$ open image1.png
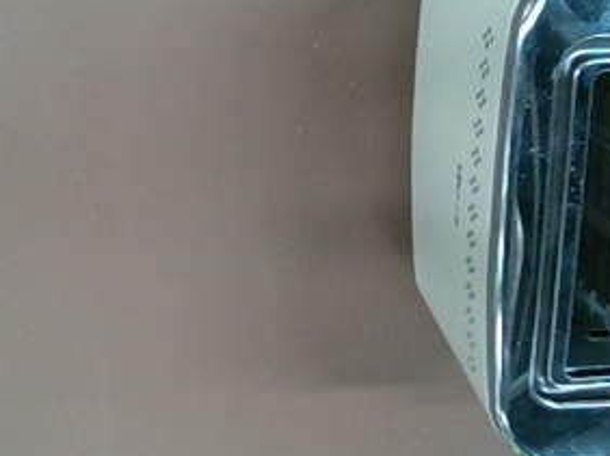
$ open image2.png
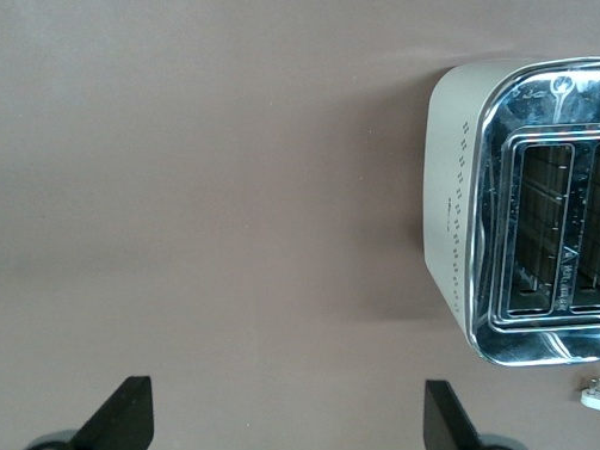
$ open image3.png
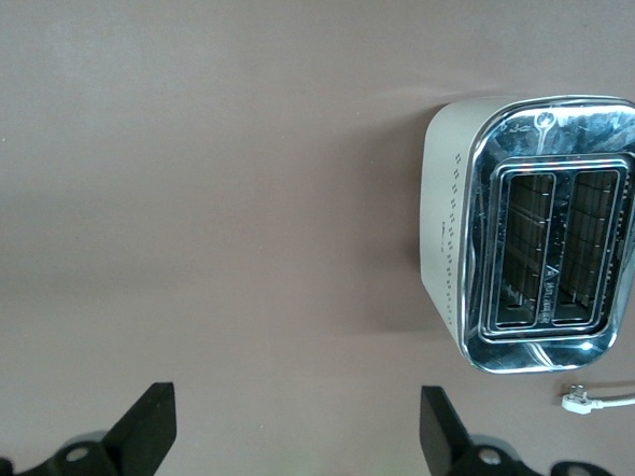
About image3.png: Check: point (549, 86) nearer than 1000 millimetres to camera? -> Yep.
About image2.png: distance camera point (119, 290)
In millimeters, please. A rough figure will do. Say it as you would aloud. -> Five hundred sixty-four millimetres.
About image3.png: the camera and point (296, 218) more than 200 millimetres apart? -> Yep.
